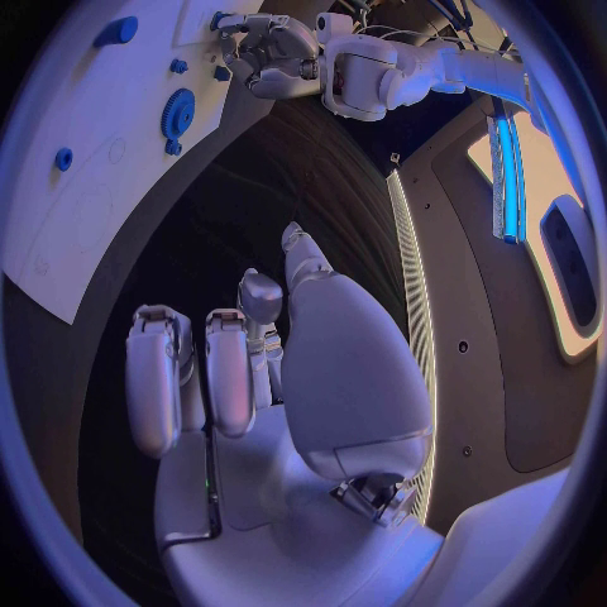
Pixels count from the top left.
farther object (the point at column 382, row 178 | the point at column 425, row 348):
the point at column 382, row 178
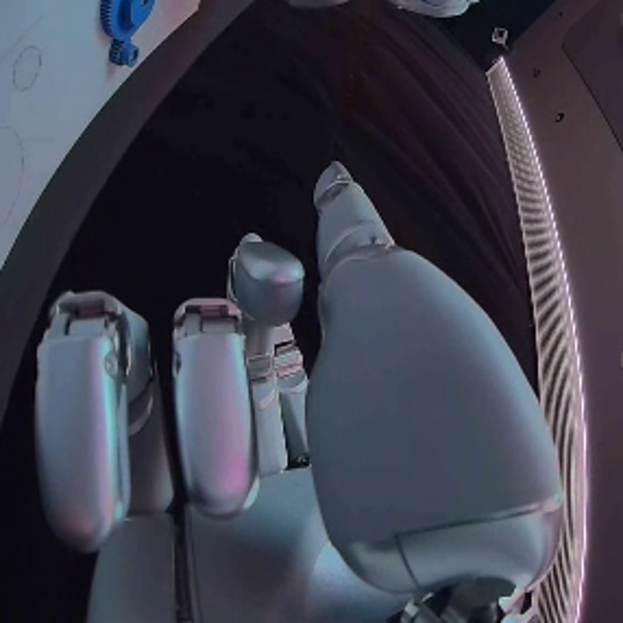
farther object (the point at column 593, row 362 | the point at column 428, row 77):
the point at column 428, row 77
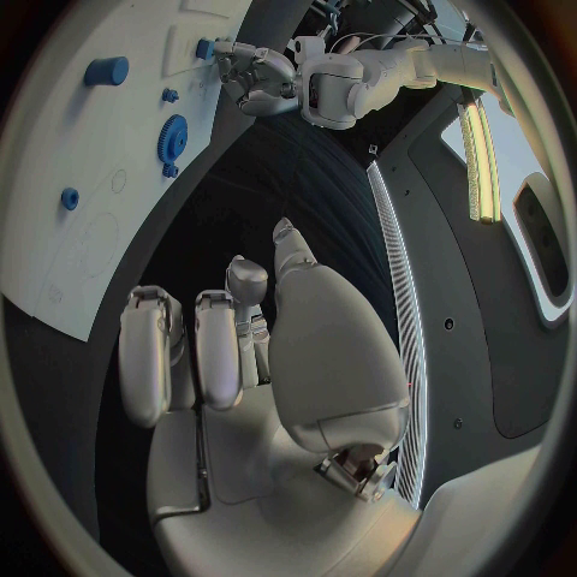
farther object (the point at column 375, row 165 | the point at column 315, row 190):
the point at column 375, row 165
